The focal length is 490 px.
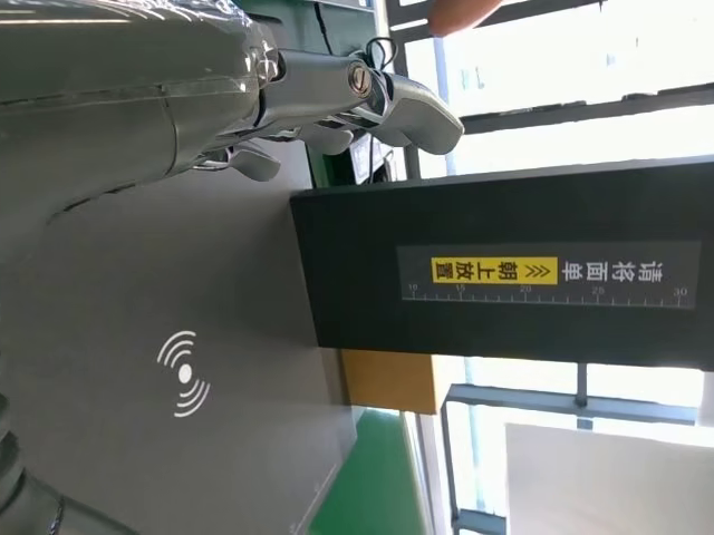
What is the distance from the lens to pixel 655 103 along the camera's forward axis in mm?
2587

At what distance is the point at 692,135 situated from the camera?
100.85 inches

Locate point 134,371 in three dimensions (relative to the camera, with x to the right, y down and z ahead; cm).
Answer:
(-12.1, 5.7, 25.4)

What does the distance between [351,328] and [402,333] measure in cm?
4.7

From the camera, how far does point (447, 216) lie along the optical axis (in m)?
0.37

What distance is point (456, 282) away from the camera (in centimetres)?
38.7

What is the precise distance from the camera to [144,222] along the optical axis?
0.27 meters

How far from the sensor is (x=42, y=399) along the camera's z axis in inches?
8.03

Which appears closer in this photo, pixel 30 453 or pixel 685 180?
pixel 30 453

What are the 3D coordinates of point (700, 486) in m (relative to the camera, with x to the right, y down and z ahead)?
(1.897, 1.216, 2.743)

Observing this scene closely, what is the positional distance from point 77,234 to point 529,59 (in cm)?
299.4

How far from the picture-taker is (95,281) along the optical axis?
0.23 meters

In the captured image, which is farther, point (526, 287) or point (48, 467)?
point (526, 287)

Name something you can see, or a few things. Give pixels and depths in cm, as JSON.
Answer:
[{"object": "black column", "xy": [550, 279], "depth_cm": 36.2}, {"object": "platform", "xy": [228, 290], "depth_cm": 33.6}]

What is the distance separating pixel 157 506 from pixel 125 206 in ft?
0.56

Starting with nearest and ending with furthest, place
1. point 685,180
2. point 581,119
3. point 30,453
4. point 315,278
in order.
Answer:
point 30,453
point 685,180
point 315,278
point 581,119

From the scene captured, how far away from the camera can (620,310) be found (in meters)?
0.35

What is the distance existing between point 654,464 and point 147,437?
3289 millimetres
